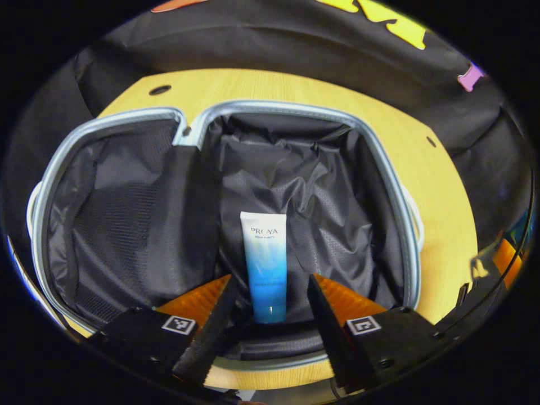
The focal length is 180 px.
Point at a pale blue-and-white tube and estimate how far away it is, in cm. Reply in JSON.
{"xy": [270, 284], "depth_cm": 14.5}
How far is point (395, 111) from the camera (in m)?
0.419
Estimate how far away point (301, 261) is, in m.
0.186
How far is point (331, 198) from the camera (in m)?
0.221
